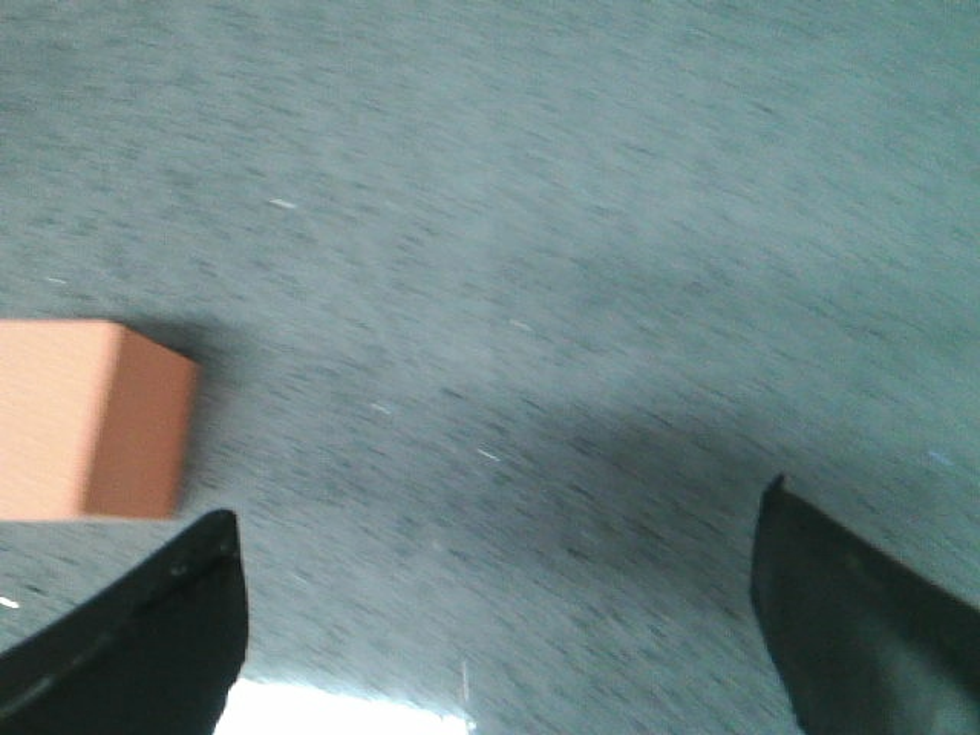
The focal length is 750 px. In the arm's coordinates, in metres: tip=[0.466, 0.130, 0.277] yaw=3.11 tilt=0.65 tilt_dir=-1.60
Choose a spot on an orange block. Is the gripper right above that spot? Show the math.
Orange block: at (97, 398)
Where the gripper would land: (504, 568)
Error right in the image ≈ -0.118 m
Error up in the image ≈ 0.049 m
Image right, in the arm's axes = (cos(yaw), sin(yaw)) = (cos(3.11), sin(3.11)) = (-1.000, 0.032)
Image up, in the arm's axes = (-sin(yaw), cos(yaw)) = (-0.032, -1.000)
Move = error right * image right + error up * image up = -0.118 * (-1.000, 0.032) + 0.049 * (-0.032, -1.000) = (0.116, -0.053) m
New position = tip + move = (0.466, 0.130) + (0.116, -0.053) = (0.582, 0.077) m
Distance to move = sqrt(0.116^2 + (-0.053)^2) = 0.128 m
Lined up (within 0.02 m)? 0.128 >= 0.02, so no
